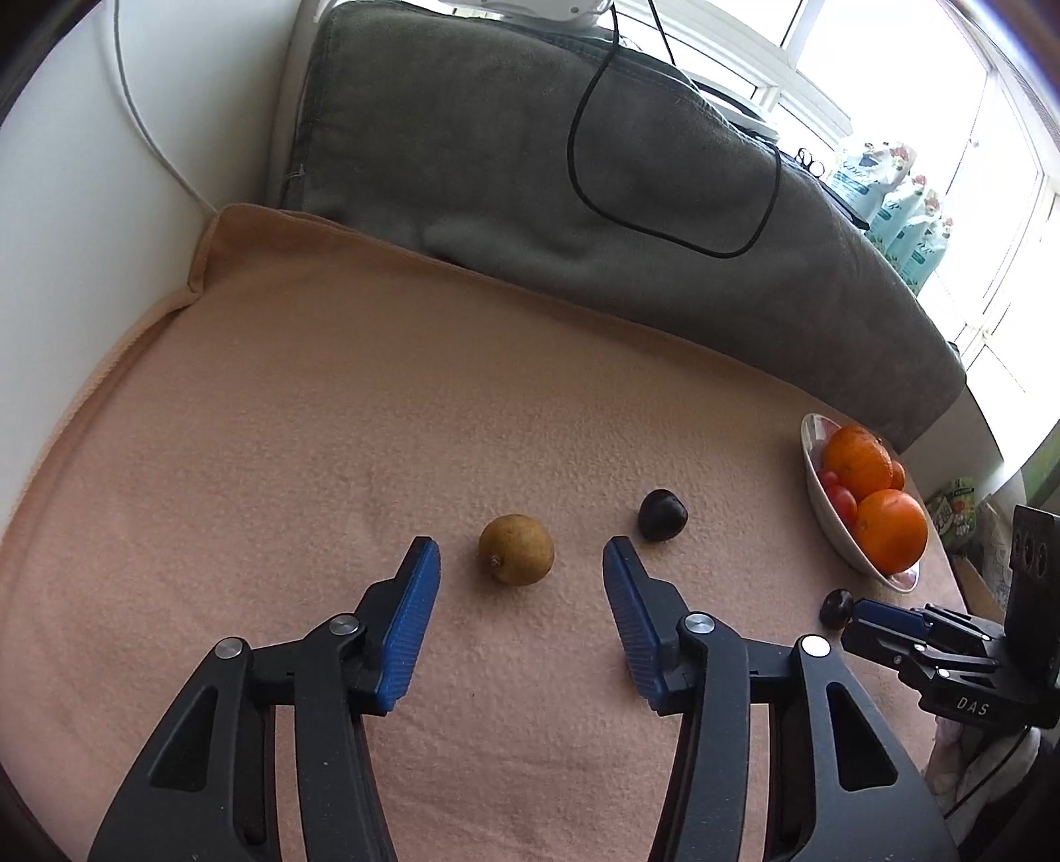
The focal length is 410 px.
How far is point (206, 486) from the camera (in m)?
0.124
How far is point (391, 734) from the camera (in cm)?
9.6
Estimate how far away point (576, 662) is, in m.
0.134
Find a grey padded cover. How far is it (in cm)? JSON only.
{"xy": [530, 166], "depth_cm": 22.1}
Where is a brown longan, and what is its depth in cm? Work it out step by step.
Pixel: (518, 550)
Opposite edges: (476, 551), (555, 551)
Apparent size = 555 - 476 = 79 px
True size: about 2.8 cm
Distance from the camera = focal length * true size / apparent size = 410 * 2.8 / 79 = 14.5 cm
